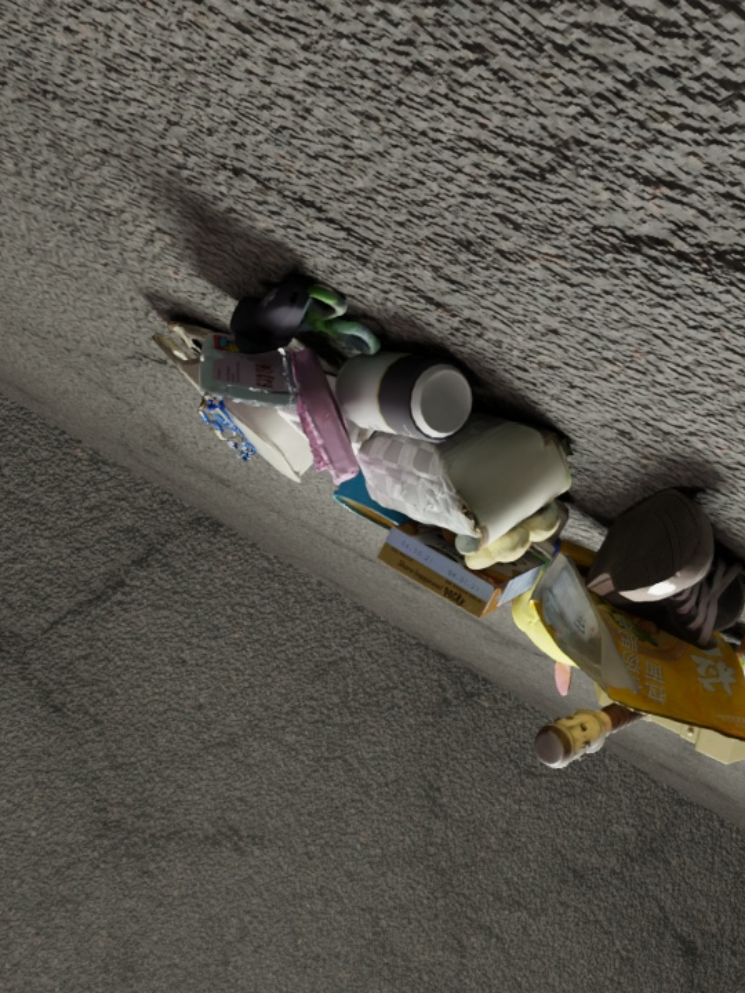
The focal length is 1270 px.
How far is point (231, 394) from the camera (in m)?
1.272
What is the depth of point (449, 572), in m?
1.115
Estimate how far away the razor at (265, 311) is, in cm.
98.8
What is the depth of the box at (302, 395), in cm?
105.2
